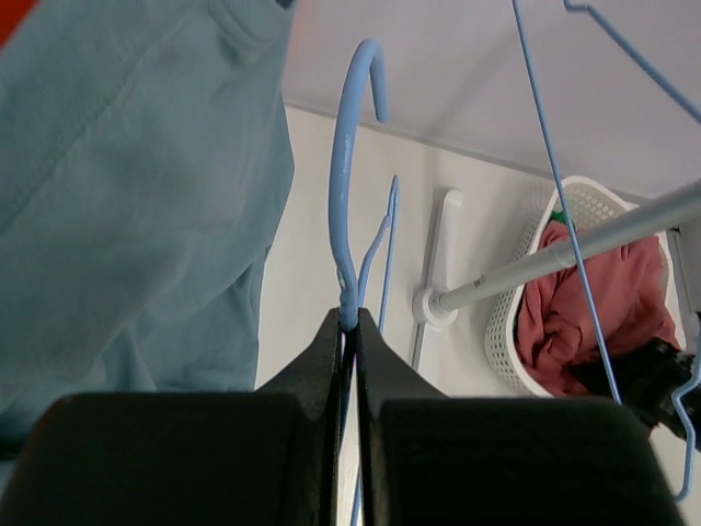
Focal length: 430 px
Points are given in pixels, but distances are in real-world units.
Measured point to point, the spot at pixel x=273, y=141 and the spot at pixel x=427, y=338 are 31 cm apart.
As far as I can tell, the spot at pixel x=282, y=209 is 50 cm from the camera.
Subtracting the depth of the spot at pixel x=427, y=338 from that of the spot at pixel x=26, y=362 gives -41 cm.
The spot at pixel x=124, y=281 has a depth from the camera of 19 cm.
